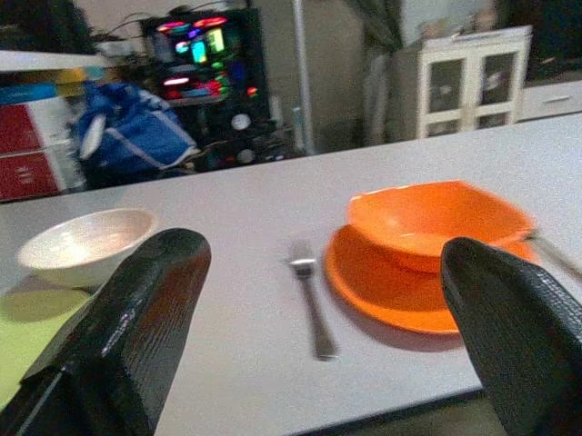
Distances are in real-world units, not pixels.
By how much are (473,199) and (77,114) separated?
3.267ft

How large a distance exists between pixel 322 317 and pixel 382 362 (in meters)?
0.074

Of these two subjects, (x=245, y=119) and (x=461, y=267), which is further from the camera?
(x=245, y=119)

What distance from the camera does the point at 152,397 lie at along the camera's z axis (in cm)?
7.0

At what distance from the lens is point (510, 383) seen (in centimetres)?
7.3

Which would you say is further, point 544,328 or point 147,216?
point 147,216

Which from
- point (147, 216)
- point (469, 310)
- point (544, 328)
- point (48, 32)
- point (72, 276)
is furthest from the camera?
point (48, 32)

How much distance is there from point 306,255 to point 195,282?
0.360 m

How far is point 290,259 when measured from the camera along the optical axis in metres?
0.454

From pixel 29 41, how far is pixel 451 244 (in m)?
1.198

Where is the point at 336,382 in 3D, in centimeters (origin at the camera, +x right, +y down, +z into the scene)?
(3.0, 12.7, 28.0)

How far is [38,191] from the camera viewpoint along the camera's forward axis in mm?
850

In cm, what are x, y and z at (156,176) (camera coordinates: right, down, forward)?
(-35.6, -10.2, 94.1)

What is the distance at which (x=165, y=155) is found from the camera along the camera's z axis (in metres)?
0.932

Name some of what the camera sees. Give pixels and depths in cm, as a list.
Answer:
- blue bag [127, 136]: 90.0 cm

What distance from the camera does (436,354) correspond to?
0.293 metres

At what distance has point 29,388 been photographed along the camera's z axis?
0.178 feet

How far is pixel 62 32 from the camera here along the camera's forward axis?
96.5 centimetres
